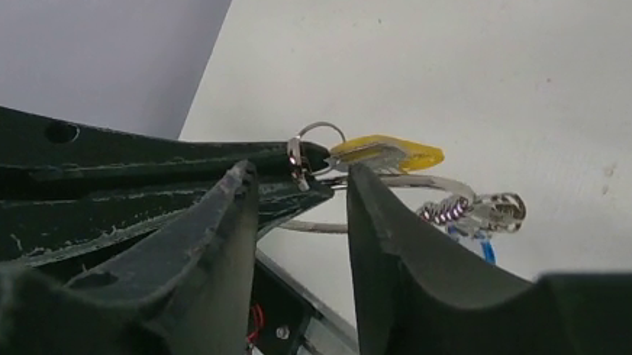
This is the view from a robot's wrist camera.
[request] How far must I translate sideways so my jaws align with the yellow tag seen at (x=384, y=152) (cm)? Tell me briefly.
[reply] Something like 2.5 centimetres right.
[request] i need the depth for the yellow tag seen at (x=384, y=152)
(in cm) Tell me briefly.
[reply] Its depth is about 17.4 centimetres.
